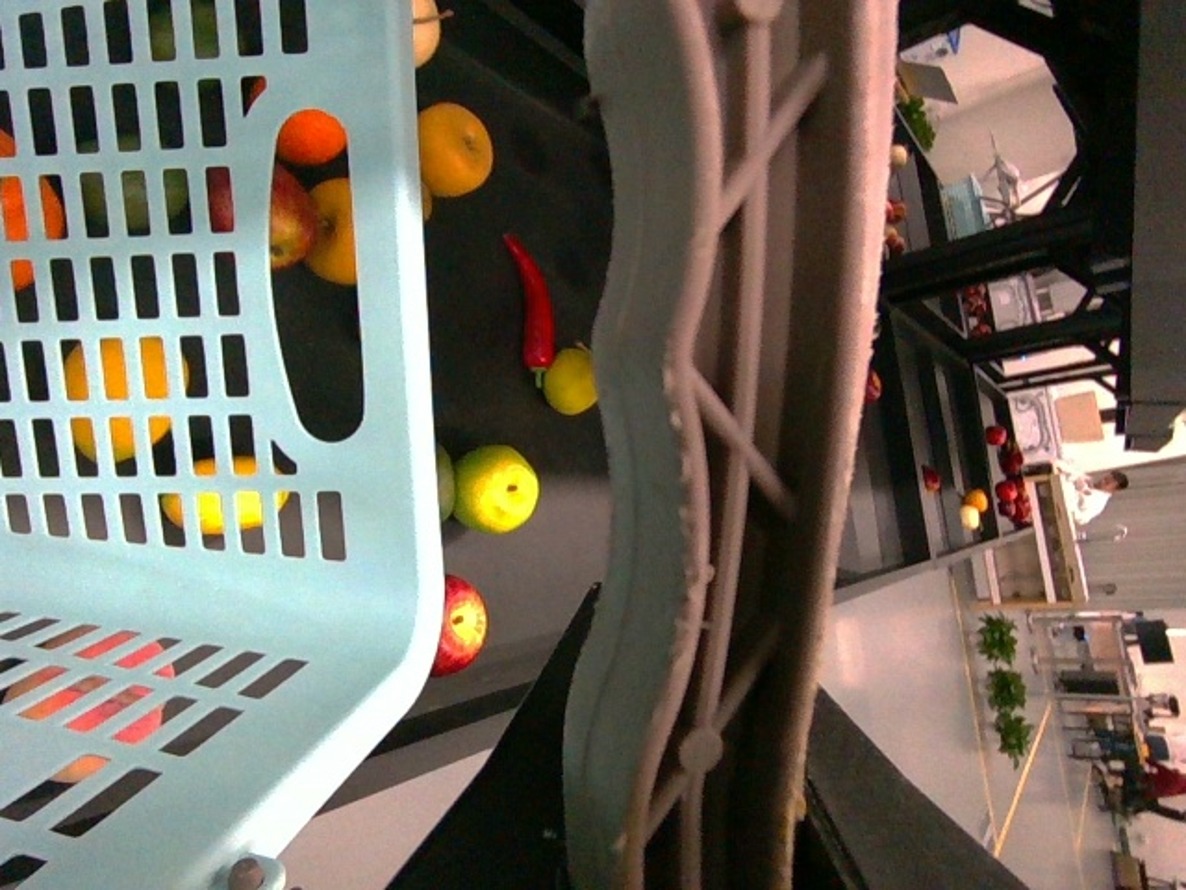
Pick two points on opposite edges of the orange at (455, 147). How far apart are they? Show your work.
True size: about 7.6 cm
Edge pixels: (455, 104), (455, 195)
Size in the image = 195 - 104 = 91 px
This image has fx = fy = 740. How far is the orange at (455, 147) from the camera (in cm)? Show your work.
Depth = focal length * true size / size in the image = 740 * 7.6 / 91 = 61.8 cm
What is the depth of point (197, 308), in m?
0.26
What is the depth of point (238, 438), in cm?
26.5
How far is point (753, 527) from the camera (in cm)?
6.9
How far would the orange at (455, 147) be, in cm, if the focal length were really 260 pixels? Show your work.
Depth = focal length * true size / size in the image = 260 * 7.6 / 91 = 21.7 cm
